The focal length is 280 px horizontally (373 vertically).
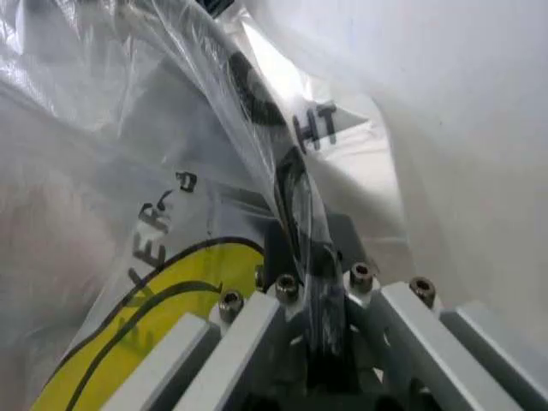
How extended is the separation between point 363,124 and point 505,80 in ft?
0.406

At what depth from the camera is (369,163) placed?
0.263m

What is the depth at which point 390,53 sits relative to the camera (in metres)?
0.278

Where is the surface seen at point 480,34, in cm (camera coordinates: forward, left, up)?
(24.1, -18.3, 11.1)

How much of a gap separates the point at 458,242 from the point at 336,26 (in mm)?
227

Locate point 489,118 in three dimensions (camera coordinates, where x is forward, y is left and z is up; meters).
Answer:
(0.260, -0.206, 0.061)

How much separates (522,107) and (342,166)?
16.1 centimetres

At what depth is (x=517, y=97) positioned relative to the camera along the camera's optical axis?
24.5 cm

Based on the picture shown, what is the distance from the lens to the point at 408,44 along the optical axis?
26.8cm

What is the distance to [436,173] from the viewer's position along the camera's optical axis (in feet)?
0.981

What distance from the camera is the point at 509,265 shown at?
299 millimetres

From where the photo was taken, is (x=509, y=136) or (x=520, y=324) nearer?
(x=509, y=136)

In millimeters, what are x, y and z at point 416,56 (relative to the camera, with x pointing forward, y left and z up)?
(268, -141, 108)

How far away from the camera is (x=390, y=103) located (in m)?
0.294

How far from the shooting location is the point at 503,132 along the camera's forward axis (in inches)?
10.18

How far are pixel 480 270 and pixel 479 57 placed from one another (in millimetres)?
177

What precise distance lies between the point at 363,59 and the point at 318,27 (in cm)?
5.5

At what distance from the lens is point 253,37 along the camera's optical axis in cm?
31.3

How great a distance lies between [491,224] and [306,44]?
0.247m

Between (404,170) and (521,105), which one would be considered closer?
(521,105)
